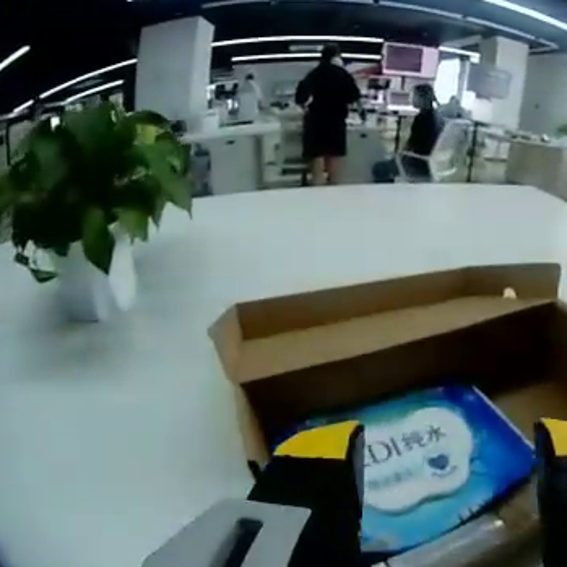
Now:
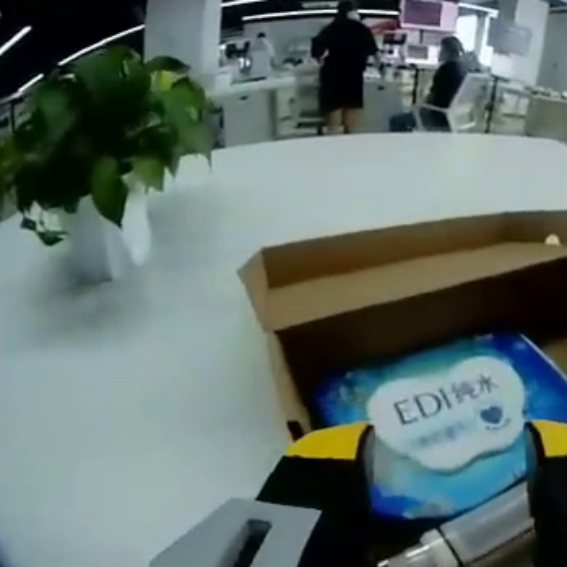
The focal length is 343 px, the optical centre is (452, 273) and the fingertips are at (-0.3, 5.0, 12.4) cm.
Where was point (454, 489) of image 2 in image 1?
[400, 528]
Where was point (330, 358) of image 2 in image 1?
[292, 407]
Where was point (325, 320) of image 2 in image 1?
[288, 374]
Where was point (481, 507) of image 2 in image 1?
[426, 545]
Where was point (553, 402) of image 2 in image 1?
[500, 449]
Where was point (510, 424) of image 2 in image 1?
[456, 471]
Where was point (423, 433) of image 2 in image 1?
[374, 477]
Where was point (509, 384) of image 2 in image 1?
[457, 433]
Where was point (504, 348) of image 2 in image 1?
[455, 399]
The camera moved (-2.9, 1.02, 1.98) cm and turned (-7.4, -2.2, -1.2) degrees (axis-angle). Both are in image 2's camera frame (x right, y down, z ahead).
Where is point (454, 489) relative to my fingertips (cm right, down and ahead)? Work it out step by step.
Same point in image 1: (400, 528)
Lens distortion: too large to triangulate
Estimated depth ≈ 16.7 cm
Right of the camera ≈ 0.1 cm
Down from the camera ≈ 12.3 cm
From the fingertips = (right, down, depth) − fingertips = (0.1, 12.3, 16.7) − (-0.3, 5.0, 12.4) = (0.4, 7.3, 4.3) cm
Is that point where the fingertips would close? no
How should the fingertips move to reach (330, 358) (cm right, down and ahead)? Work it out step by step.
Same point in image 1: (292, 407)
Lens distortion: too large to triangulate
Estimated depth ≈ 20.4 cm
Right of the camera ≈ -7.8 cm
Down from the camera ≈ 5.4 cm
From the fingertips = (right, down, depth) − fingertips = (-7.8, 5.4, 20.4) − (-0.3, 5.0, 12.4) = (-7.5, 0.4, 8.0) cm
Is that point where the fingertips would close? no
